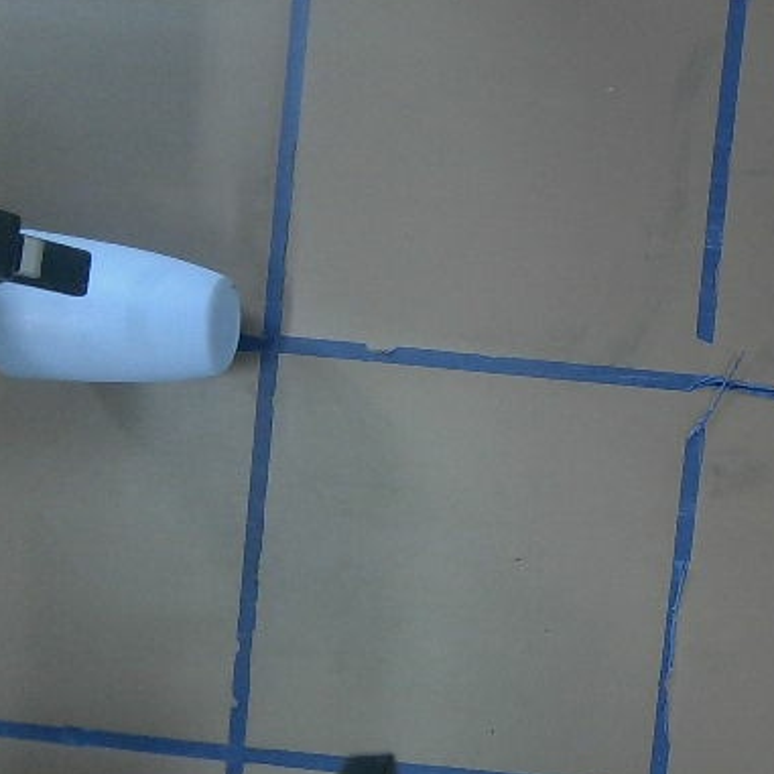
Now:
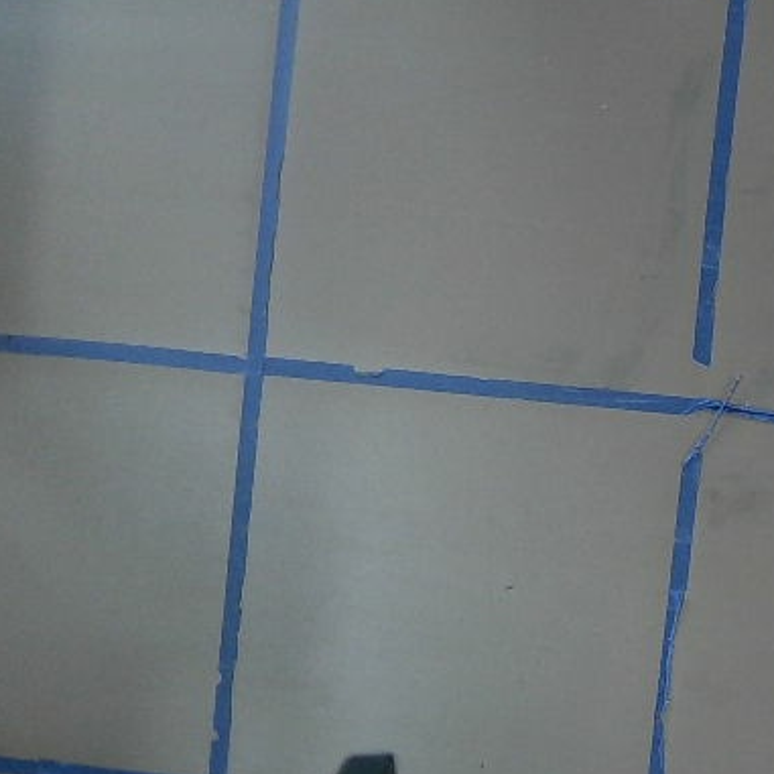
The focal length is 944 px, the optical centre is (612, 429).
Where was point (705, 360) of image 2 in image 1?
[708, 338]
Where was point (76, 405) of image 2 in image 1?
[97, 383]
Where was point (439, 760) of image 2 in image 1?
[451, 726]
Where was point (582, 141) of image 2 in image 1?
[587, 124]
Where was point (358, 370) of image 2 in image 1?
[371, 348]
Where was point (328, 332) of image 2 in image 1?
[341, 311]
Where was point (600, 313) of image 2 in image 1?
[605, 293]
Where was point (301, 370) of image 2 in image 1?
[315, 349]
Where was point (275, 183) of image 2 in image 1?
[288, 166]
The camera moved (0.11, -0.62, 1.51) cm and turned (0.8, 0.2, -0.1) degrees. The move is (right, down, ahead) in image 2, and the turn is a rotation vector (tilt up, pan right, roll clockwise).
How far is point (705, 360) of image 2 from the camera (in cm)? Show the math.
Match in image 1: (708, 338)
Lens distortion: small
Without the rotation = (708, 338) rotated by (-0.8, -0.2, 0.1) degrees = (705, 351)
Parallax in y = 351 - 360 = -9 px, too small to triangulate
Depth by eye ~ 51.4 cm
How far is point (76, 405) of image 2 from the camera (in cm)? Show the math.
Match in image 1: (97, 383)
Lens distortion: small
Without the rotation = (97, 383) rotated by (-0.8, -0.2, 0.1) degrees = (93, 395)
Parallax in x = 93 - 76 = 17 px
Pixels from centre = 93 - 612 = -519 px
Depth = (focal length * move right - pixels from centre * move ahead) / parallax = (944 * 0.11 - (-519) * 1.51) / 17 = (103.84 - (-783.69)) / 17 = 887.53 / 17 = 52.2 cm
